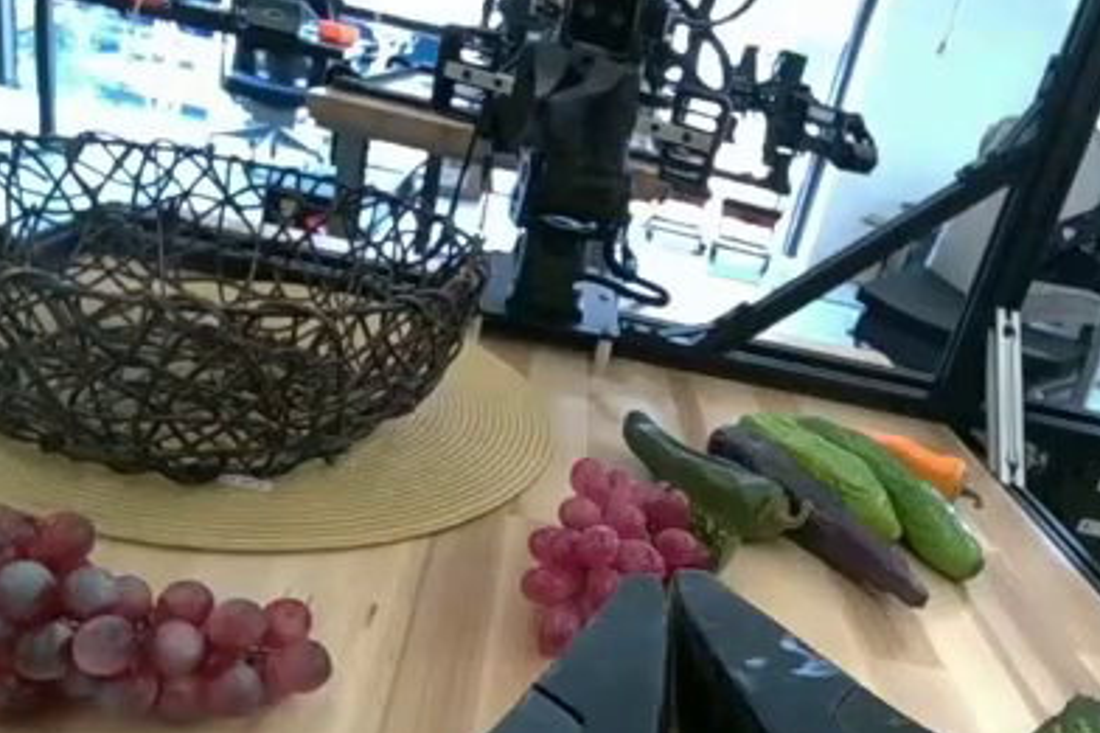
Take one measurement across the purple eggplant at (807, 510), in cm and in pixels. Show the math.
True span ≈ 15.4 cm
Endpoints: (716, 430), (917, 606)
Apparent span = √((917 − 716)² + (606 − 430)²) = 267 px
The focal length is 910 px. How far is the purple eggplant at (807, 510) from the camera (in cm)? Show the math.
Distance = focal length × true span / apparent span = 910 × 15.4 / 267 = 52.5 cm
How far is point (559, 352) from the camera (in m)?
0.726
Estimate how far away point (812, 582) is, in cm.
48.2
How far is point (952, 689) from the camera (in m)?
0.422
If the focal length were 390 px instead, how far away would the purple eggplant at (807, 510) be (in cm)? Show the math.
Distance = focal length × true span / apparent span = 390 × 15.4 / 267 = 22.5 cm
